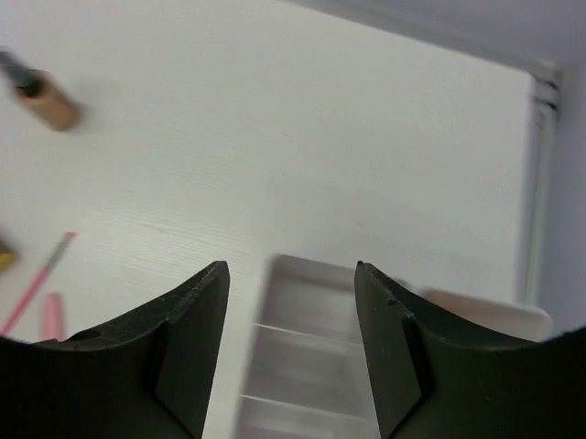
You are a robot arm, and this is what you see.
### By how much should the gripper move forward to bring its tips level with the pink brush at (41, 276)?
0.093 m along the approach axis.

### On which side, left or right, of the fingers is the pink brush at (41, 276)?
Left!

